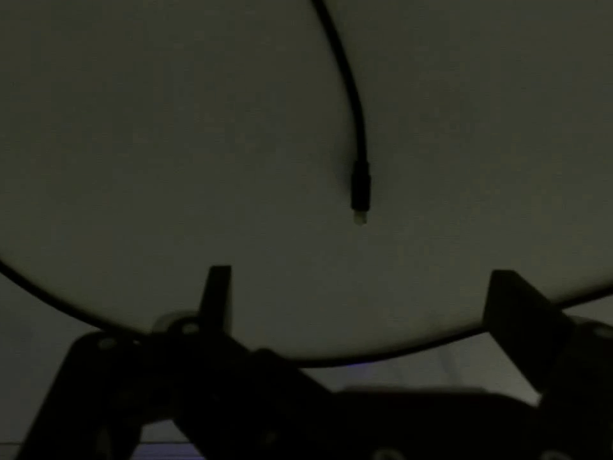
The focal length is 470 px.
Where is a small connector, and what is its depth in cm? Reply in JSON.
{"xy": [359, 181], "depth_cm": 19.1}
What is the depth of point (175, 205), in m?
0.208
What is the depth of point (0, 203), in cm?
21.3
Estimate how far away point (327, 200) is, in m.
0.203
